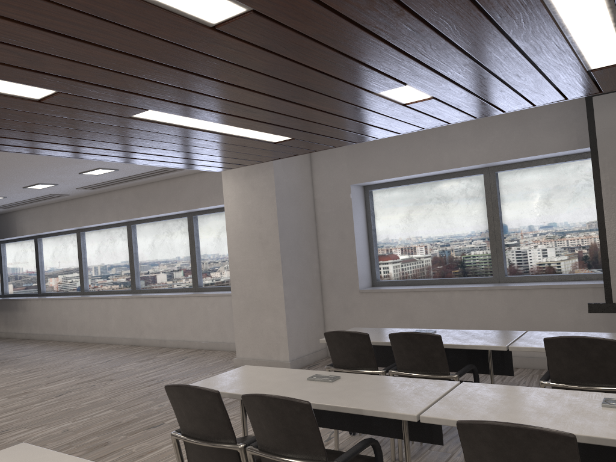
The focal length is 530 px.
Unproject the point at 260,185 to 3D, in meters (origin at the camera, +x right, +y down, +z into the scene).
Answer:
(-0.62, -0.60, 6.97)

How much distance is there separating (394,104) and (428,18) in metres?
1.37

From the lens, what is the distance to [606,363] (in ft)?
9.64

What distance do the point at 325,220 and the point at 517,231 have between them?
2.50 m

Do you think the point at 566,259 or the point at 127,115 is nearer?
the point at 127,115

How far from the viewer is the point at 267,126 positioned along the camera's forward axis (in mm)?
3900

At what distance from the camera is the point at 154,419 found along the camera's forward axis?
5215mm

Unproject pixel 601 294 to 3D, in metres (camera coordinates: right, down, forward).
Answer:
(3.04, 0.66, 5.54)

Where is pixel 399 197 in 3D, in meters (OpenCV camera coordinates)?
(1.24, -0.46, 7.27)

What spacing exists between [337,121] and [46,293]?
1065cm

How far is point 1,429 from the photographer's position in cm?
531

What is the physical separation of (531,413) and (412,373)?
55.6 inches

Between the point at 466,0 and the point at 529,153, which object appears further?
the point at 529,153

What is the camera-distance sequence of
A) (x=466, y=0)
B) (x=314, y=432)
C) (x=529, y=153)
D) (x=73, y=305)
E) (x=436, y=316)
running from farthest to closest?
1. (x=73, y=305)
2. (x=436, y=316)
3. (x=529, y=153)
4. (x=314, y=432)
5. (x=466, y=0)

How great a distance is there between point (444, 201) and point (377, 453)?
482 centimetres

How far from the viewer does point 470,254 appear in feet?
22.1

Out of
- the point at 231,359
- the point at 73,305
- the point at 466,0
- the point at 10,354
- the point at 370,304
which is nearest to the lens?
the point at 466,0

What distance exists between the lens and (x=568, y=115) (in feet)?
18.6

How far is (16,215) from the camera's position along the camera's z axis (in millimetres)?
12255

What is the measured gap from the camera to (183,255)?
9735 millimetres

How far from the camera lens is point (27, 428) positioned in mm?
5291

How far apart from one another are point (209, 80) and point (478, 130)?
14.0ft

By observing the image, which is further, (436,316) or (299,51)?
(436,316)
